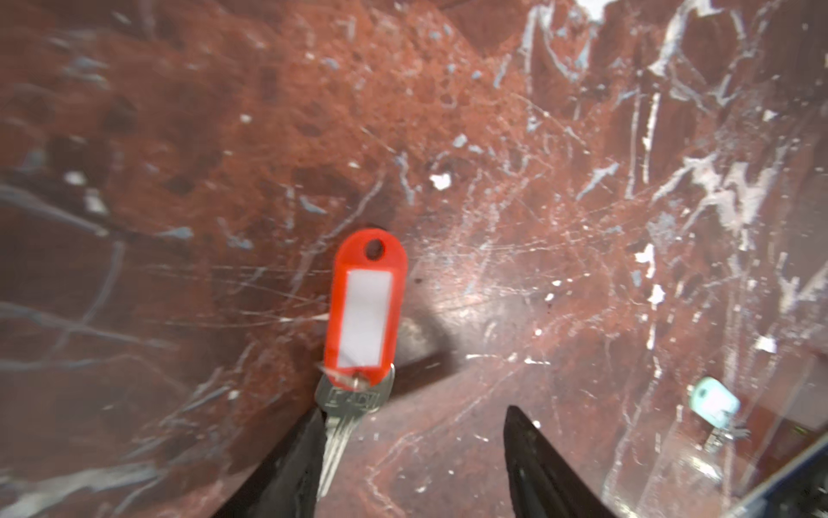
(1) Which way does the thin silver key have to go in the picture to reach the red-orange key tag? Up or down?
[1] down [2] up
Solution: 2
(2) Is the red-orange key tag narrow enough for fingers limited to a 1 cm opening?
[1] Yes [2] No
Solution: 2
